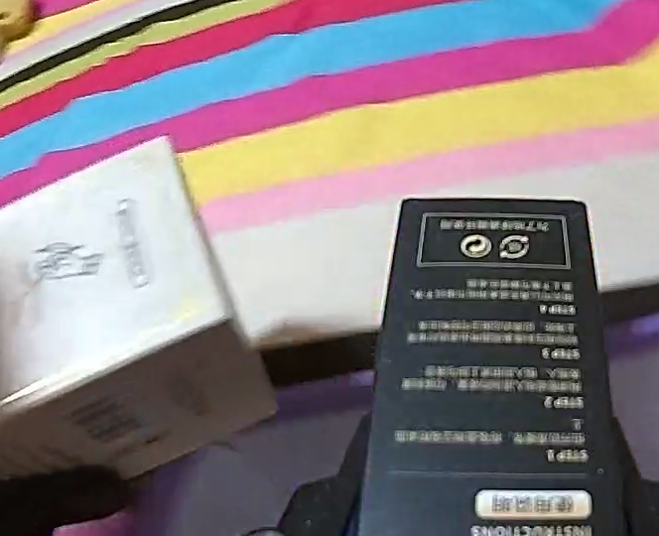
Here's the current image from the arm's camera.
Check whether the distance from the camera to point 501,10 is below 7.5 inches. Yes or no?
No.
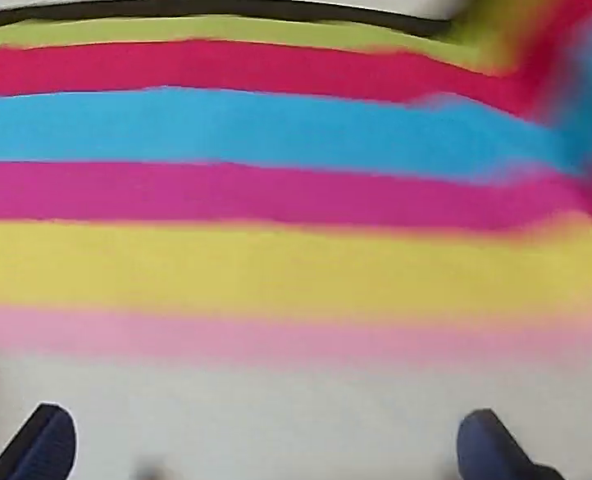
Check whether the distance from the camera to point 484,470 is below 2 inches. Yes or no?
No.
